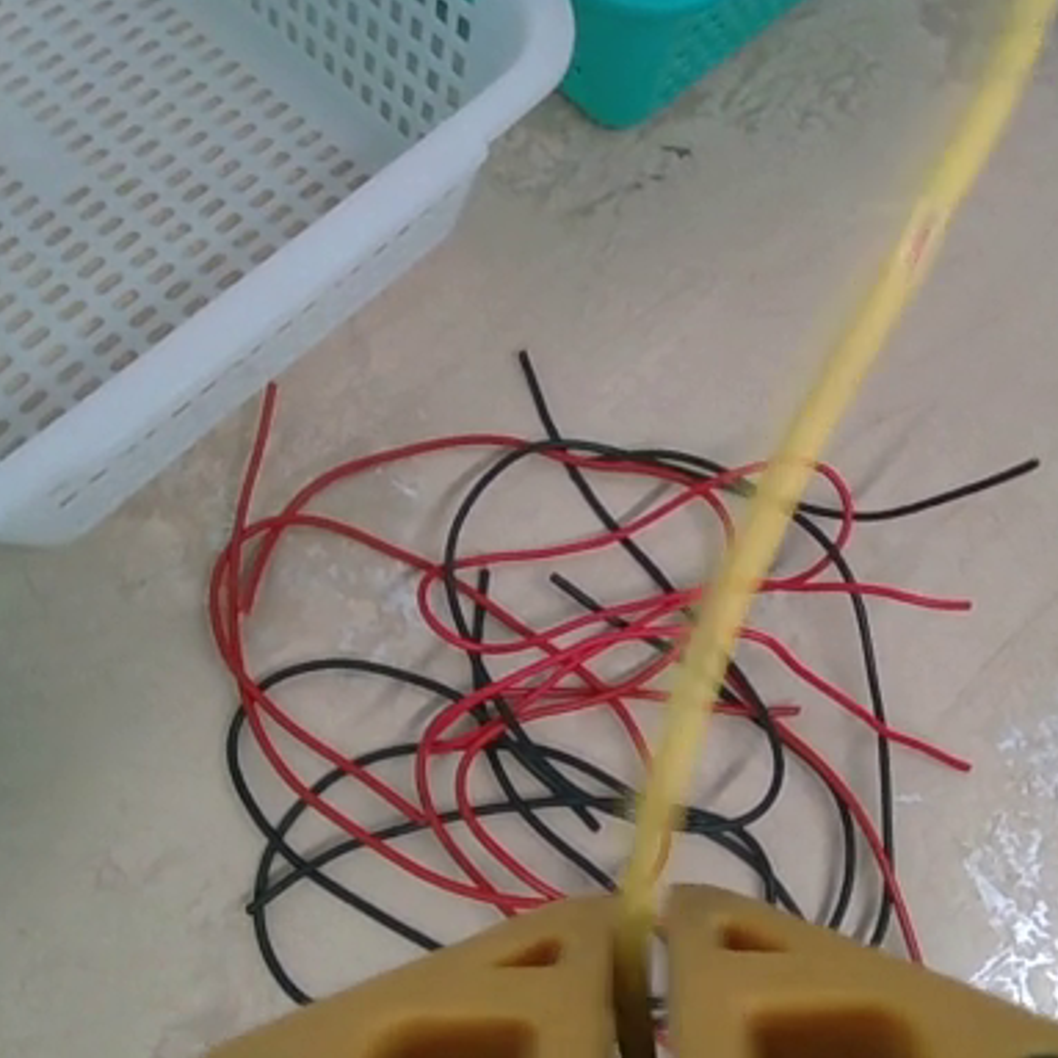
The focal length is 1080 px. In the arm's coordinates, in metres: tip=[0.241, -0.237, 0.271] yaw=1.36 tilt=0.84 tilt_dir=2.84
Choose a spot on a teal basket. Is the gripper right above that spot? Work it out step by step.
Teal basket: pixel (650, 4)
Going straight down, the gripper lands at: (550, 964)
Error right in the image ≈ 0.019 m
Error up in the image ≈ 0.272 m
Image right, in the arm's axes = (cos(yaw), sin(yaw)) = (cos(1.36), sin(1.36)) = (0.209, 0.978)
Image up, in the arm's axes = (-sin(yaw), cos(yaw)) = (-0.978, 0.209)
Move = error right * image right + error up * image up = 0.019 * (0.209, 0.978) + 0.272 * (-0.978, 0.209) = (-0.262, 0.075) m
Goal = tip + move = (0.241, -0.237) + (-0.262, 0.075) = (-0.021, -0.162) m
Distance to move = sqrt((-0.262)^2 + 0.075^2) = 0.273 m
Lined up (within 0.02 m)? 0.273 >= 0.02, so no
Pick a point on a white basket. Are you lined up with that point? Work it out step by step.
White basket: pixel (98, 142)
Going straight down, the gripper lands at: (550, 964)
Error right in the image ≈ -0.183 m
Error up in the image ≈ 0.290 m
Image right, in the arm's axes = (cos(yaw), sin(yaw)) = (cos(1.36), sin(1.36)) = (0.209, 0.978)
Image up, in the arm's axes = (-sin(yaw), cos(yaw)) = (-0.978, 0.209)
Move = error right * image right + error up * image up = -0.183 * (0.209, 0.978) + 0.290 * (-0.978, 0.209) = (-0.322, -0.118) m
Goal = tip + move = (0.241, -0.237) + (-0.322, -0.118) = (-0.081, -0.355) m
Distance to move = sqrt((-0.322)^2 + (-0.118)^2) = 0.343 m
Lined up (within 0.02 m)? 0.343 >= 0.02, so no
